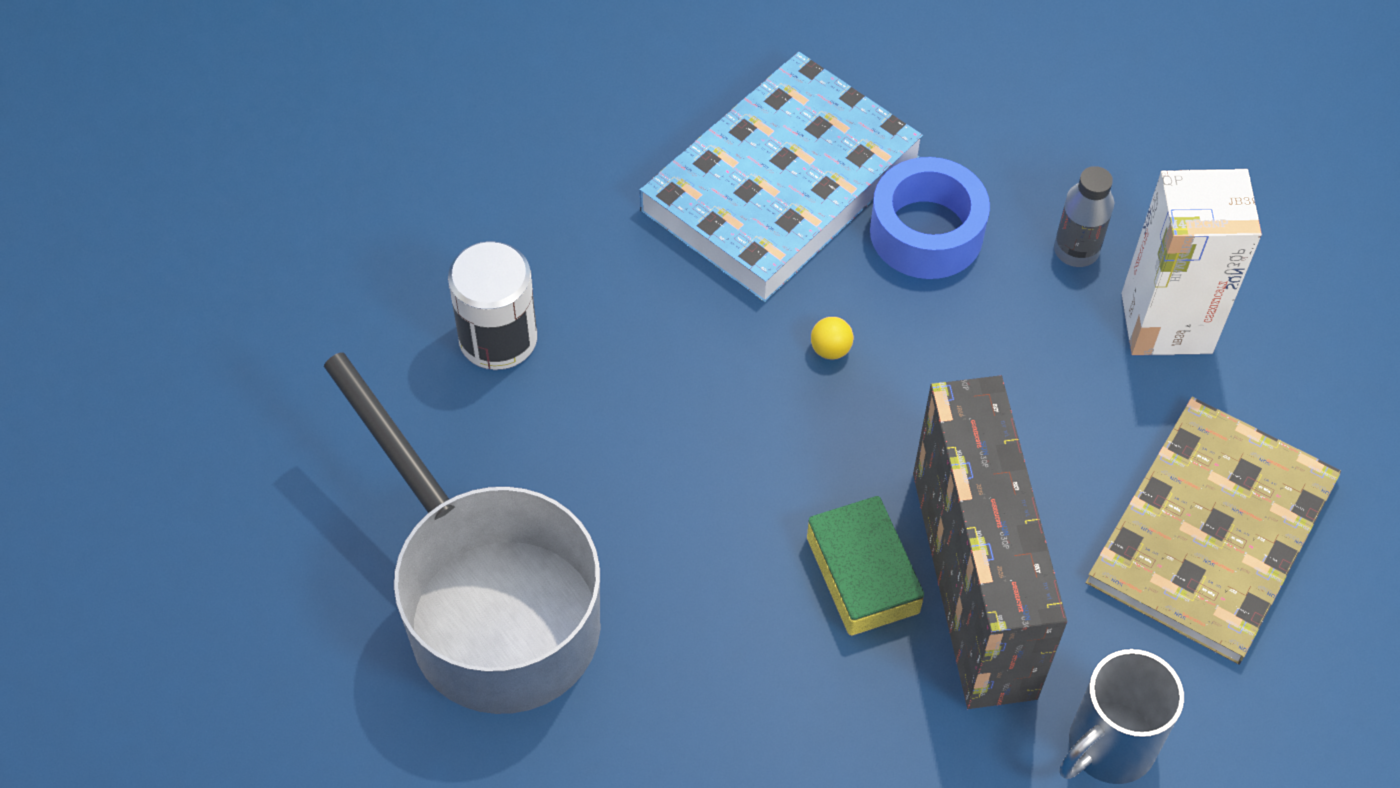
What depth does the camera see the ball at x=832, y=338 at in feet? 6.1 feet
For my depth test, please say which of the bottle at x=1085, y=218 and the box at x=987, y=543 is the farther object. the bottle
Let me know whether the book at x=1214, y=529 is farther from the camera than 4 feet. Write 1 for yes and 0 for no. 1
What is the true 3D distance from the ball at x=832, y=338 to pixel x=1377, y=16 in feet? 2.4 feet
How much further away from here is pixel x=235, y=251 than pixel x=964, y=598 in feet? 1.0 feet
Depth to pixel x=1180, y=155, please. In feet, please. 6.7 feet
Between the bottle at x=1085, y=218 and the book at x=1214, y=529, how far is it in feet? 1.0 feet
